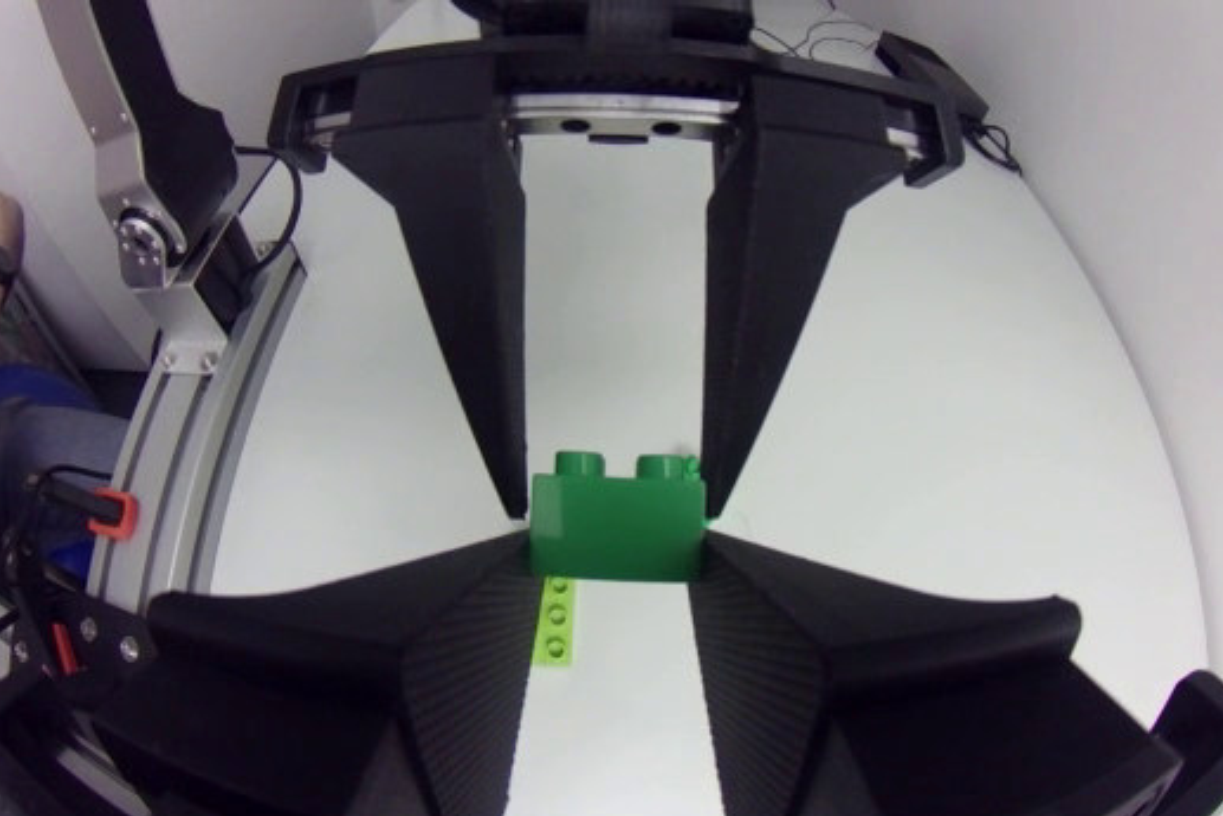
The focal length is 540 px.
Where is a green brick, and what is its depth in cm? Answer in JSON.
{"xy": [623, 521], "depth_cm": 9.5}
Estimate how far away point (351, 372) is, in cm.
31.9
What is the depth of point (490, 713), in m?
0.064
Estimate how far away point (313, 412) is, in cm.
30.2
